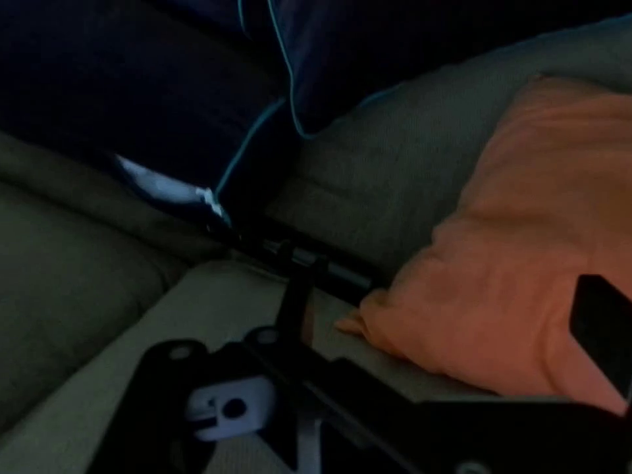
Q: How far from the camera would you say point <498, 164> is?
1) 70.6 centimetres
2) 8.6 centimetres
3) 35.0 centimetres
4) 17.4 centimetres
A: 3)
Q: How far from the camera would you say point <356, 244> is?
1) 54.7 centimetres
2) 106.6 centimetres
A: 1)
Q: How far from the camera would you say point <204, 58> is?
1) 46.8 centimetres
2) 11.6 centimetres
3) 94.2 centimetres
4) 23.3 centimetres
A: 1)
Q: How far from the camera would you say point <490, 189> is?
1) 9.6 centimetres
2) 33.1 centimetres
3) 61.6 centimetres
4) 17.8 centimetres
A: 2)
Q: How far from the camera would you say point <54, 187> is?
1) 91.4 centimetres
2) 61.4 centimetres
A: 2)
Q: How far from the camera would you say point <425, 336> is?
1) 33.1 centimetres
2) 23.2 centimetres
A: 1)
